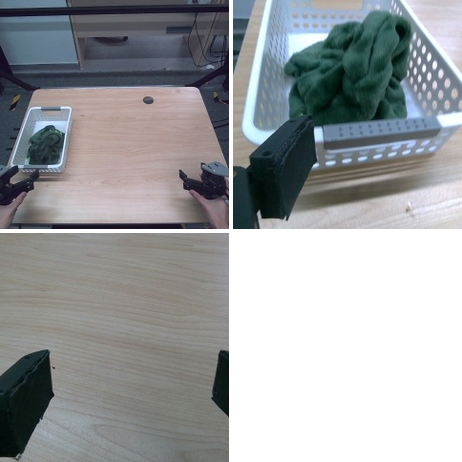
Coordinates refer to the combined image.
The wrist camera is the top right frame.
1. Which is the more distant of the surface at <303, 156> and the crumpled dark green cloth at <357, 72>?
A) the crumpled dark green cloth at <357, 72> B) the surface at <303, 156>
A)
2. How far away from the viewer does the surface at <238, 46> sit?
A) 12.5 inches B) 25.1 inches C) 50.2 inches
C)
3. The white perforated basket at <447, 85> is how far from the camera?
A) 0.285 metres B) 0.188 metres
B)
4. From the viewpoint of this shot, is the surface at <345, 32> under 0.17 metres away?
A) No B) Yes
A)
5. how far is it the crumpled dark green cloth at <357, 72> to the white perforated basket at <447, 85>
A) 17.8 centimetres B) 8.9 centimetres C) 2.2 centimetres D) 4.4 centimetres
B)
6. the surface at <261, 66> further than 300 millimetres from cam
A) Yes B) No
B)
